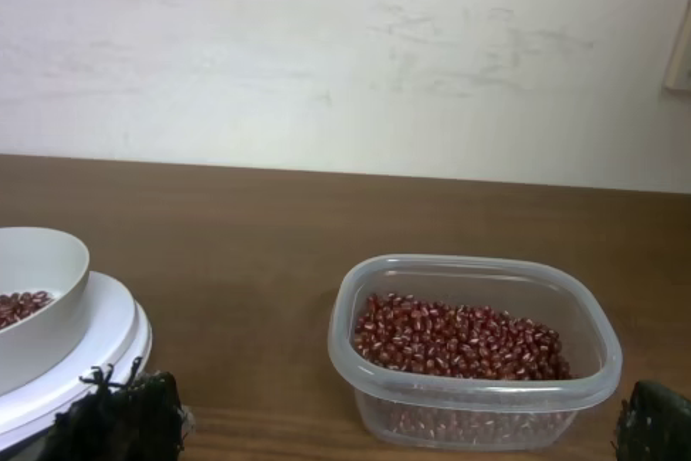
Question: Work out how far left or right the white bowl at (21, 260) is from the claw.
Answer: 0.251 meters left

Question: What's the remaining forward stroke to the white bowl?
Answer: About 0.187 meters

